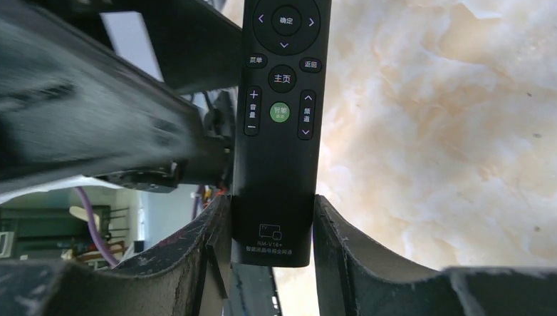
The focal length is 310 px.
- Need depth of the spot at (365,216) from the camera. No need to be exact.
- 22 cm
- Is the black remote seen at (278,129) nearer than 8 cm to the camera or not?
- no
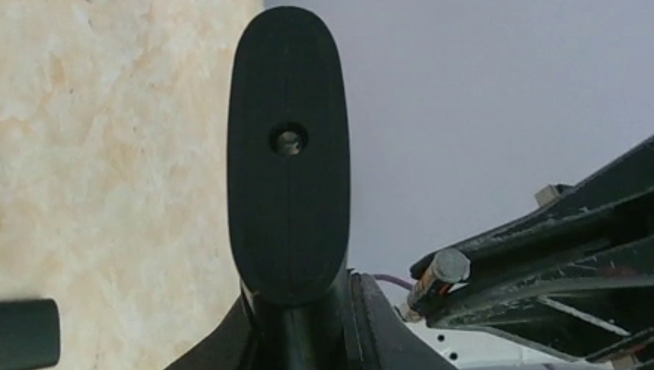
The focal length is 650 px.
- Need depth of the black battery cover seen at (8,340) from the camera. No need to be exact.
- 34 cm
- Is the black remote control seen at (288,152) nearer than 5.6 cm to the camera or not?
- no
